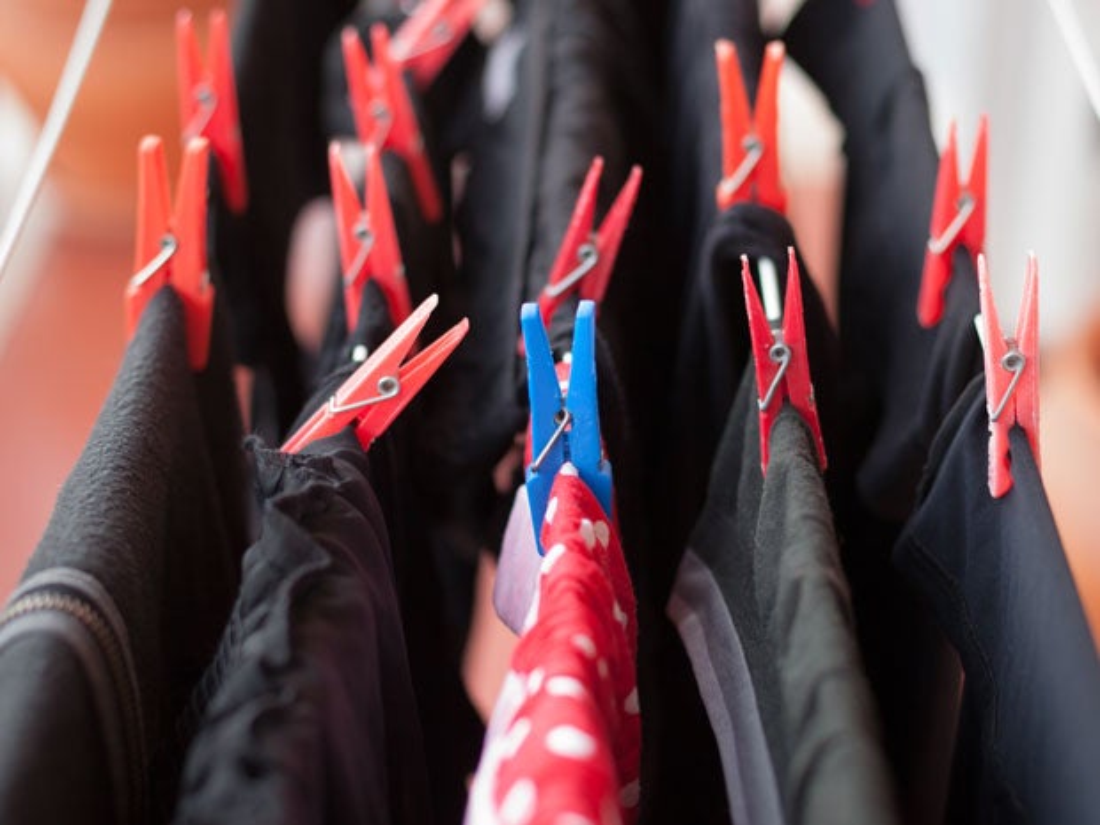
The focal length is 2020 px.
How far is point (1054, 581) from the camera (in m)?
0.53
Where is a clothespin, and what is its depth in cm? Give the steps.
Position in the image: (565, 414)
Edge pixels: (543, 552), (581, 302)
Span in the image = sqrt((581 - 543)^2 + (552 - 302)^2) = 253 px
Actual span: about 7.2 cm
Depth = focal length * actual span / span in the image = 2020 * 7.2 / 253 = 57.5 cm
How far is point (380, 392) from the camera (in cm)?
59.2
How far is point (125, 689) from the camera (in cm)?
53.3
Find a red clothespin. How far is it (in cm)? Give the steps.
Position in the image: (1010, 375)
Edge pixels: (1006, 492), (1029, 256)
Span in the image = sqrt((1029 - 1006)^2 + (492 - 256)^2) = 237 px
Actual span: about 6.7 cm
Depth = focal length * actual span / span in the image = 2020 * 6.7 / 237 = 57.1 cm
